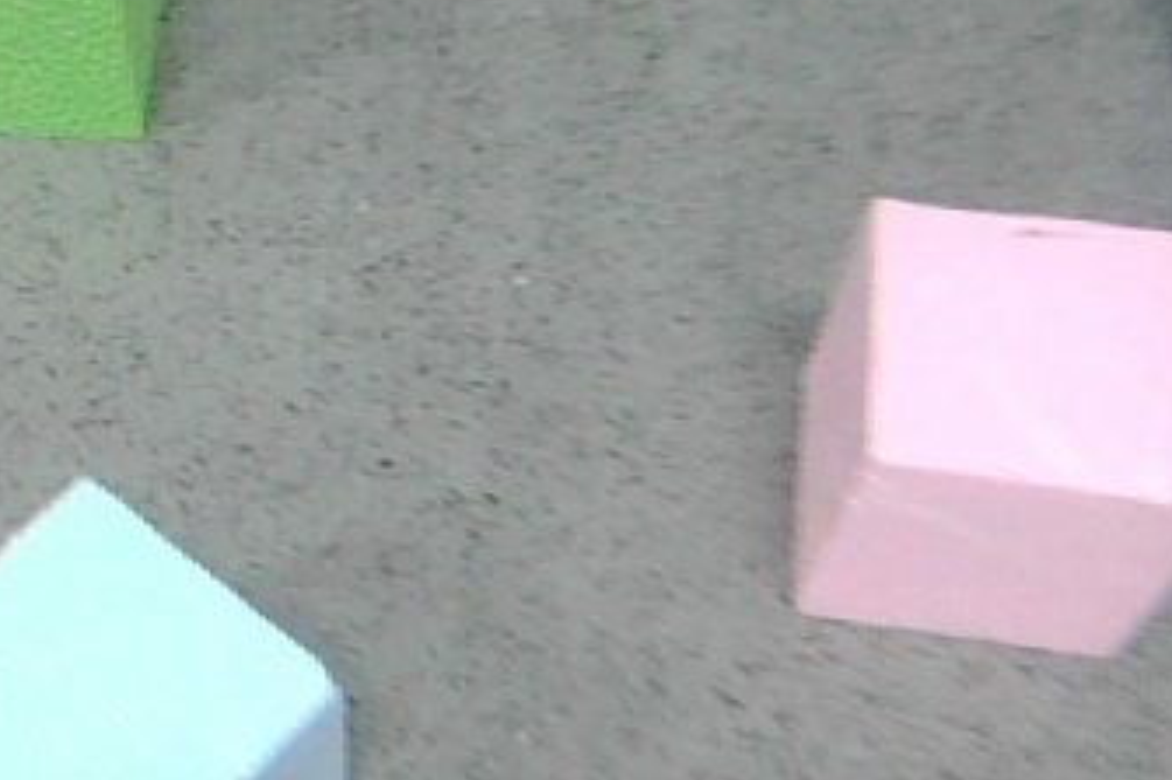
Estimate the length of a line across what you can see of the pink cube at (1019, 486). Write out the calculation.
Physical size ≈ 7.9 cm
Endpoints: (1003, 637), (1049, 223)
Size in the image = sqrt((1049 - 1003)^2 + (637 - 223)^2) = 417 px
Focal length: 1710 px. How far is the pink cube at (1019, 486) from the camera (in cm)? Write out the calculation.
Depth = focal length * physical size / size in the image = 1710 * 7.9 / 417 = 32.4 cm
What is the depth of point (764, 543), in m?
0.359
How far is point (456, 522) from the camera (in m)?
0.362
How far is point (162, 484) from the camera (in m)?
0.366
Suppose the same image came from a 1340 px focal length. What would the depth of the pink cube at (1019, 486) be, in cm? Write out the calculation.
Depth = focal length * physical size / size in the image = 1340 * 7.9 / 417 = 25.4 cm
